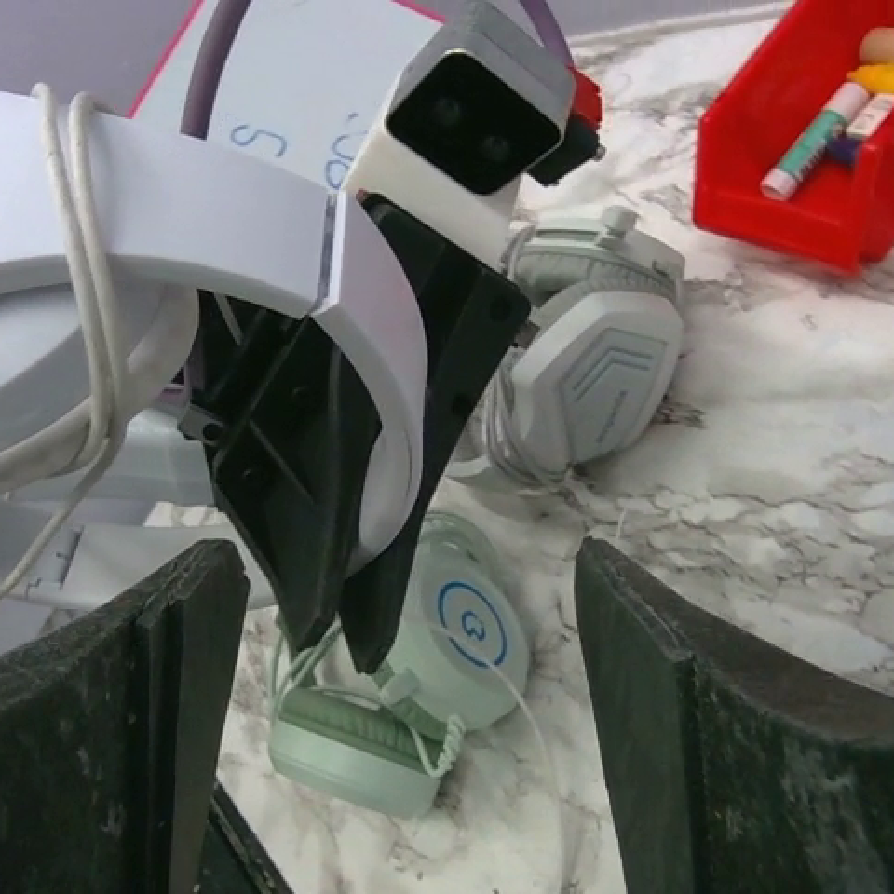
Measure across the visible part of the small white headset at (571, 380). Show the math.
Actual span ≈ 16.5 cm
Edge pixels: (542, 487), (619, 207)
Span in pixels = √((619 − 542)² + (487 − 207)²) = 290 px
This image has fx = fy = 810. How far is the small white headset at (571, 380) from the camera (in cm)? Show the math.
Distance = focal length × actual span ÷ span in pixels = 810 × 16.5 ÷ 290 = 46.1 cm
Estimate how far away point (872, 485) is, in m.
0.398
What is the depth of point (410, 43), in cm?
73.4
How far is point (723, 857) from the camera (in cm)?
6.9
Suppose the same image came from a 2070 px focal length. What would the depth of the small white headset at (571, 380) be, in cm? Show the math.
Distance = focal length × actual span ÷ span in pixels = 2070 × 16.5 ÷ 290 = 117.8 cm
